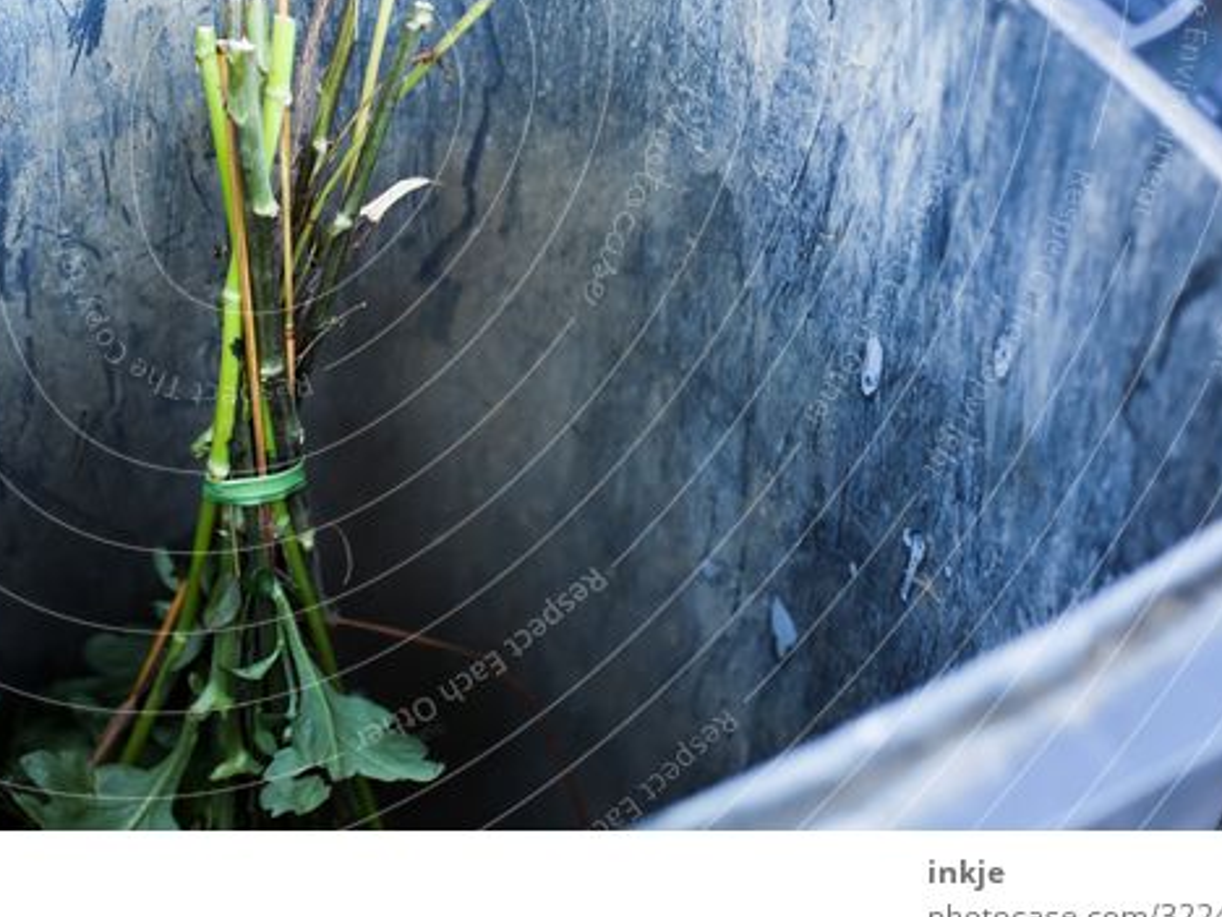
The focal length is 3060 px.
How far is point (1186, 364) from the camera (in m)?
0.854
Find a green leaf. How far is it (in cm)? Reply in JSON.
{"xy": [343, 724], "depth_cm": 99.7}
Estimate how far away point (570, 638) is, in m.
1.129
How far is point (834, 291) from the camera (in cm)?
98.8
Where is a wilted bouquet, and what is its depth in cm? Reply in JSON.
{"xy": [254, 539], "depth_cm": 101.2}
